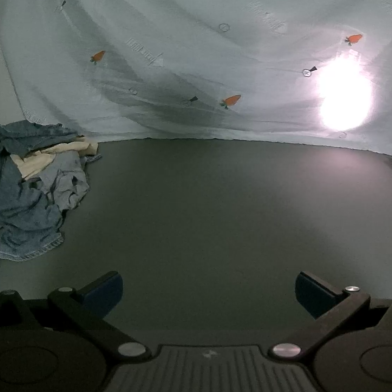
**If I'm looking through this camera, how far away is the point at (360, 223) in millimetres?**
538 mm

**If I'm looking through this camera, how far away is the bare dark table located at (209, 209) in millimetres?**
591 mm

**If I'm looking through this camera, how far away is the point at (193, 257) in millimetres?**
483 mm

